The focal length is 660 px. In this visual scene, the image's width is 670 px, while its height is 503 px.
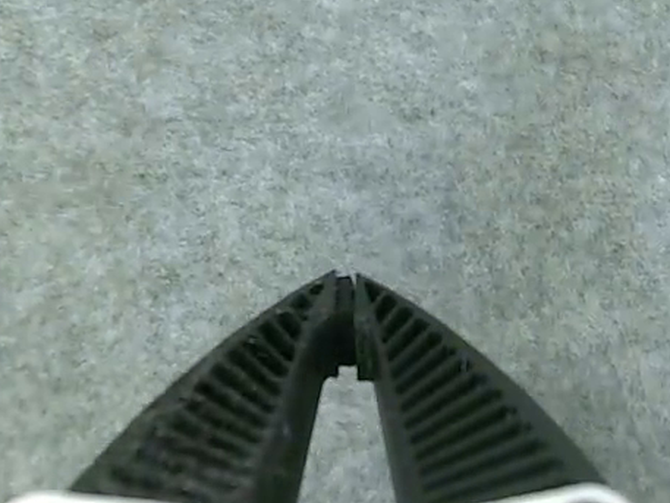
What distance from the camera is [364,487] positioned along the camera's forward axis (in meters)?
0.20

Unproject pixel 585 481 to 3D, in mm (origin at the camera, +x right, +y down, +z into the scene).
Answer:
(31, 28, 82)

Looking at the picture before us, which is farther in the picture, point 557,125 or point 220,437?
point 557,125

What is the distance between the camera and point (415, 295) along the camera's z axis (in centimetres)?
21.6

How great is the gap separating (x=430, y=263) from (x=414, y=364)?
112 millimetres

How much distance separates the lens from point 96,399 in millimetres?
199

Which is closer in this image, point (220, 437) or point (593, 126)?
point (220, 437)

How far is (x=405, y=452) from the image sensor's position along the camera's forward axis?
3.66 inches

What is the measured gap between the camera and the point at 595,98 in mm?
241

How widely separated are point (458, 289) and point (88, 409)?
0.12 metres

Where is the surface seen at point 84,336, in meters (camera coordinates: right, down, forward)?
(-0.074, 0.025, 0.204)

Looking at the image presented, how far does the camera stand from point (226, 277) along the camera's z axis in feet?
0.69

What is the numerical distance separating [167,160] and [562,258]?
13.6 cm

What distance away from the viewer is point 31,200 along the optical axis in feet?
0.70

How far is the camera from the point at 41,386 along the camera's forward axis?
19.9 cm

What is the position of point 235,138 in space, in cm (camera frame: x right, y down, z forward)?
(-3.4, -3.8, 22.4)

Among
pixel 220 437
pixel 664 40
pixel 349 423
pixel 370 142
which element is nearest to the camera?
pixel 220 437

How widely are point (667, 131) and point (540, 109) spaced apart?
0.162 ft

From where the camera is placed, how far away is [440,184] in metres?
0.23

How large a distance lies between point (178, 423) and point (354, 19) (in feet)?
0.60

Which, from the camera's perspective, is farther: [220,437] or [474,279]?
[474,279]

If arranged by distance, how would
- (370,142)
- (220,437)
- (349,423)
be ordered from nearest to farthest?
(220,437)
(349,423)
(370,142)

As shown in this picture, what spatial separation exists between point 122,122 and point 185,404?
148 millimetres
